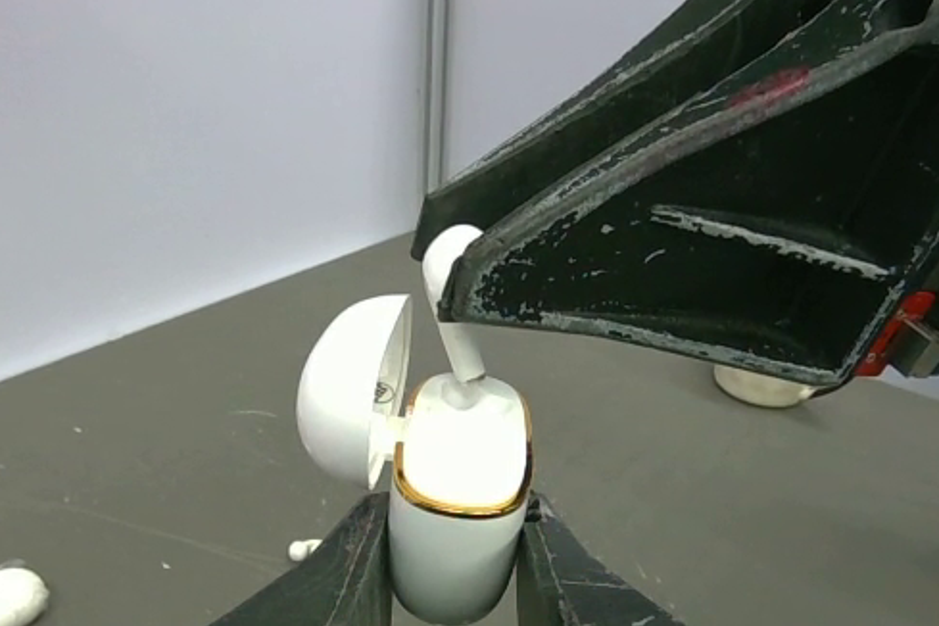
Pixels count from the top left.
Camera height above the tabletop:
34.3 centimeters
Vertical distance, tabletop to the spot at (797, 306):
28.3 centimeters
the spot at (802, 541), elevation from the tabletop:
0.0 centimeters
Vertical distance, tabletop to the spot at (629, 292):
28.9 centimeters
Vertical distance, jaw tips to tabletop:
24.6 centimeters
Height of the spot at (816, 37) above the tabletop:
33.2 centimeters
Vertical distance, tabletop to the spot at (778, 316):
28.1 centimeters
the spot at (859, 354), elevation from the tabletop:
27.8 centimeters
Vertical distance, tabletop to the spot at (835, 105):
32.2 centimeters
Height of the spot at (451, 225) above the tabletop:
29.7 centimeters
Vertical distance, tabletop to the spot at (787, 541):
0.0 centimeters
